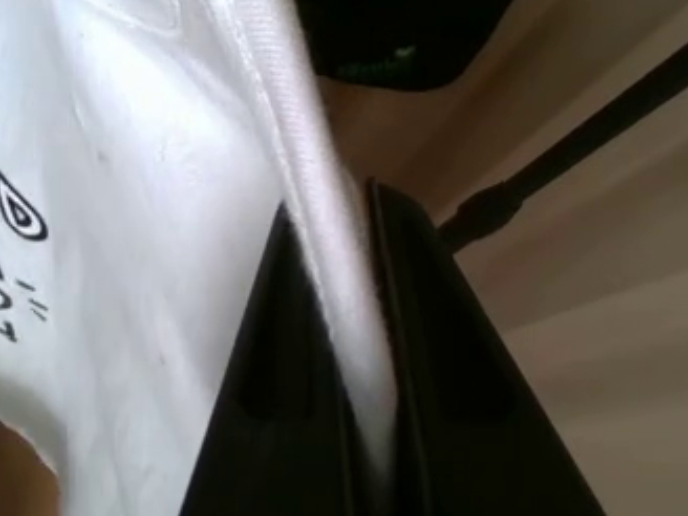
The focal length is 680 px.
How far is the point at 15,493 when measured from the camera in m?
1.001

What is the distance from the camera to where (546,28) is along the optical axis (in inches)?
29.37

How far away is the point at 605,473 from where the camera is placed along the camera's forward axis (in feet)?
4.331

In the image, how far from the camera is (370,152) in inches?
45.41

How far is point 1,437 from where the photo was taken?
101.6cm

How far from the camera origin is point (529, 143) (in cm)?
88.4
